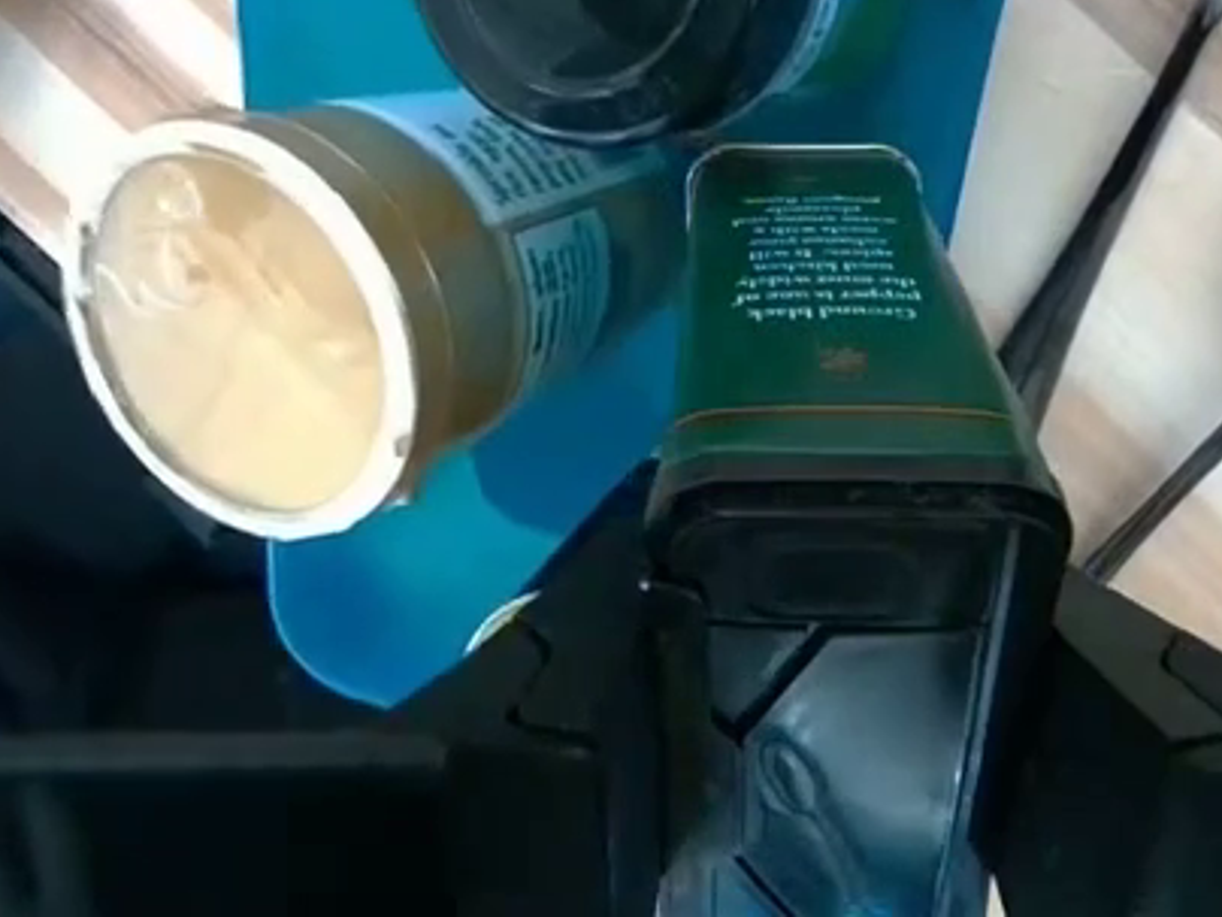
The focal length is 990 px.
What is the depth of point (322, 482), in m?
0.133
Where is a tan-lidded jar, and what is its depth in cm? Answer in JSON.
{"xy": [364, 261], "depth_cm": 12.0}
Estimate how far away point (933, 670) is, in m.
0.075
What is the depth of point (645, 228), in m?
0.181
